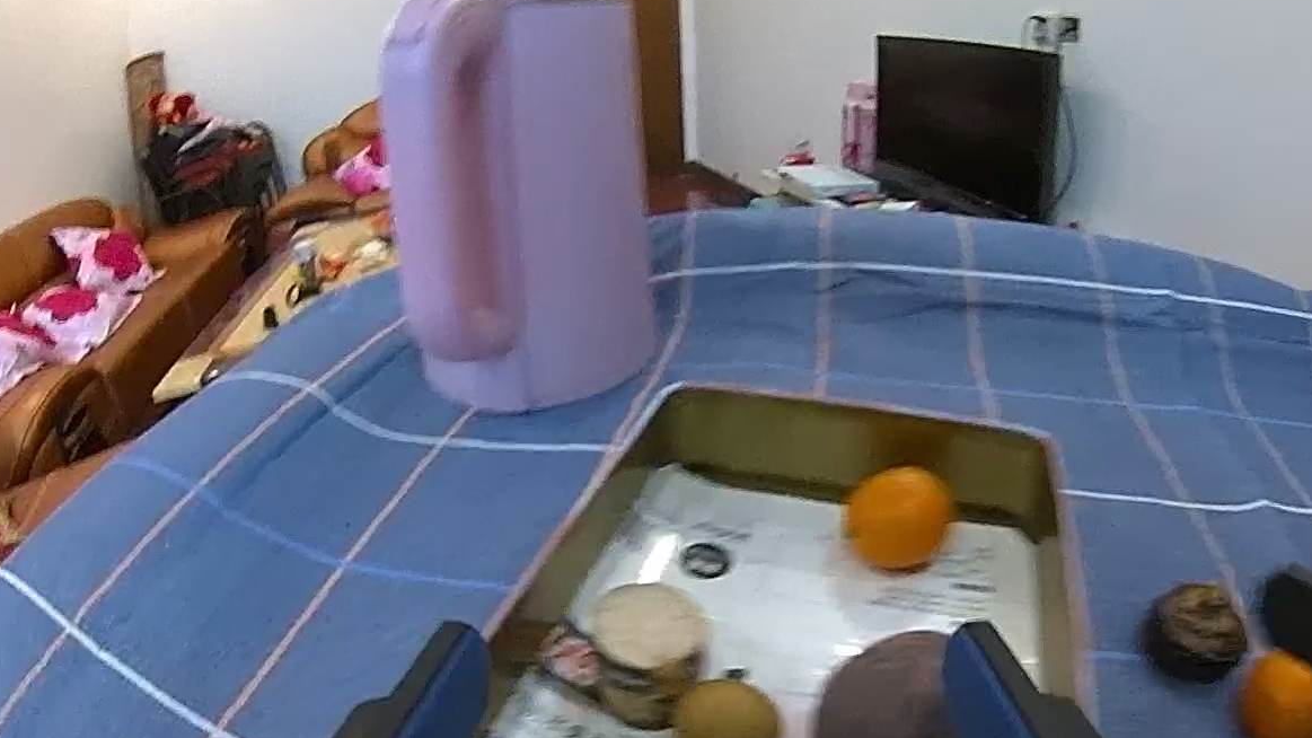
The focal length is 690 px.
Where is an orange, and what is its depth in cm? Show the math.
Position in the image: (898, 519)
Edge pixels: (856, 548), (947, 487)
Size in pixels = sqrt((947 - 856)**2 + (548 - 487)**2) = 110 px
True size ~ 3.8 cm
Depth = focal length * true size / size in pixels = 690 * 3.8 / 110 = 23.8 cm
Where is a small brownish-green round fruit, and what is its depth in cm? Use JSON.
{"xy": [729, 728], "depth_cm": 16.4}
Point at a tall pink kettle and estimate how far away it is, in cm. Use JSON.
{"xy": [509, 90], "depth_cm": 25.8}
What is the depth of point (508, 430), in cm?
32.8
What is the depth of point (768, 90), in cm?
299.7
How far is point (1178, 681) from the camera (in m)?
0.184
